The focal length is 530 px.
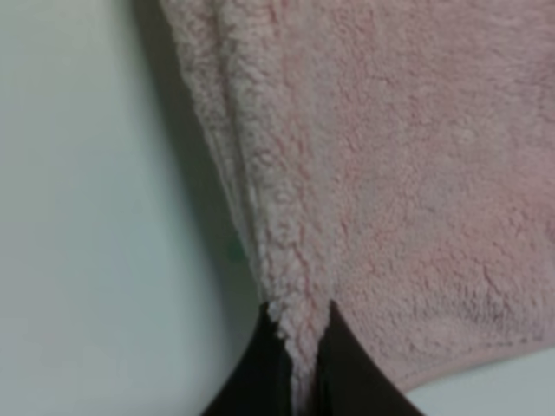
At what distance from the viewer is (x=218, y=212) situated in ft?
0.508

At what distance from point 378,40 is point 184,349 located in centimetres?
10.9

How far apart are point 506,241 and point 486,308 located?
0.022m

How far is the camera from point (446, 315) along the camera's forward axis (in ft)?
0.548

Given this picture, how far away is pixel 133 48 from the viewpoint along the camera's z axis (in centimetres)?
14.2

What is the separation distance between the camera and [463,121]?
167 mm

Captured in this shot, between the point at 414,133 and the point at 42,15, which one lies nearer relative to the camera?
the point at 42,15

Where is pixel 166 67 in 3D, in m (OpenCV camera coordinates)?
(-0.031, -0.039, 0.145)

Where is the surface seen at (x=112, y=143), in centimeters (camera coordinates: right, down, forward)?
(-4.5, -1.8, 14.5)

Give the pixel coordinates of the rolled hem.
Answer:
(291, 295)

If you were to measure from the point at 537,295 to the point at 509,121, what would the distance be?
5.7 cm

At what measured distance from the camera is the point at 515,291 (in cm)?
16.9

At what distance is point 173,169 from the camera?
150 millimetres

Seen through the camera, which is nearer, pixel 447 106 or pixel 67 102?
pixel 67 102

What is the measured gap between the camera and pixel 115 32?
0.141m

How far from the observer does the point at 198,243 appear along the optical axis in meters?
0.155
